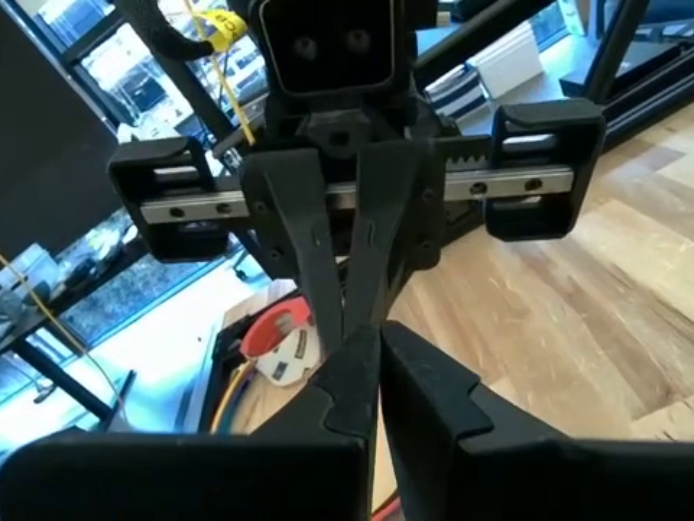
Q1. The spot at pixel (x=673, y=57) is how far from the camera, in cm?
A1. roughly 57.4 cm

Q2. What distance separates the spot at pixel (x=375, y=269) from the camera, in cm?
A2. roughly 14.5 cm

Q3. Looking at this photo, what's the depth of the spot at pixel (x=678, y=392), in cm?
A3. roughly 30.2 cm

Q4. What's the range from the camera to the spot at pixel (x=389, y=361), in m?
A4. roughly 0.084 m

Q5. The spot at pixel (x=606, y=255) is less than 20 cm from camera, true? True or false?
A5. false

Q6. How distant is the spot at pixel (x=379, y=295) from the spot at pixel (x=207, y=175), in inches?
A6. roughly 3.7 in

